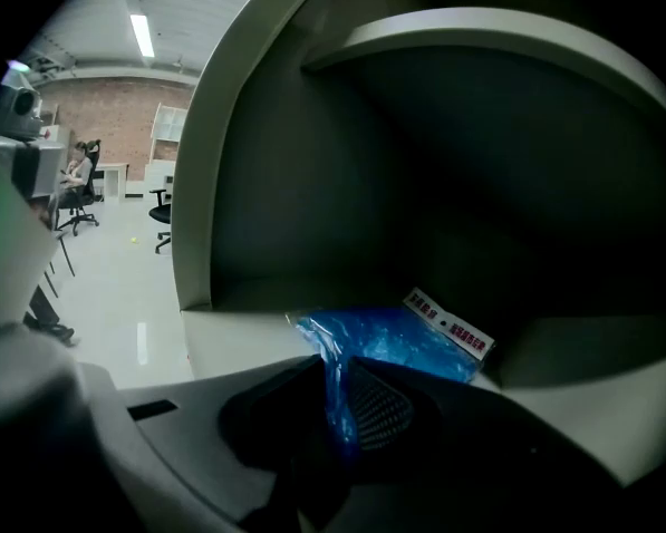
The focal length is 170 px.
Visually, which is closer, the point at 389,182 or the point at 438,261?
the point at 389,182

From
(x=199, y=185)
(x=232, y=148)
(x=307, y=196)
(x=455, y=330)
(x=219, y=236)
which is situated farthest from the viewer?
(x=455, y=330)

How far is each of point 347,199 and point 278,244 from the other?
0.095 m

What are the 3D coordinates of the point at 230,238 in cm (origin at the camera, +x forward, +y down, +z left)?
(12.9, -2.4, 8.6)

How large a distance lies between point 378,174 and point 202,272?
21.6cm

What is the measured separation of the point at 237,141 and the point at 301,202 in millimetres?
76

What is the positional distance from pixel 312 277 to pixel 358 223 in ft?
0.314

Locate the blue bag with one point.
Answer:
[405,333]

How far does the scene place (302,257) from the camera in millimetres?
193

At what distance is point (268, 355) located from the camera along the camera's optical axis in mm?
101

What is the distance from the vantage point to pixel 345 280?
0.246 meters

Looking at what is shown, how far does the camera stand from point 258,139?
0.102 meters

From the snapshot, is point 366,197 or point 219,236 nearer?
point 219,236

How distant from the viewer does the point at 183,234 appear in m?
0.081

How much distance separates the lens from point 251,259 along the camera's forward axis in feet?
0.497

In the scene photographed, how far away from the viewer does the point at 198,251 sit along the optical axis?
9.0cm

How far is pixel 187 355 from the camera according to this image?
3.05 inches

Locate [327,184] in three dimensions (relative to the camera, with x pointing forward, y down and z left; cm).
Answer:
(16.1, -8.2, 0.6)
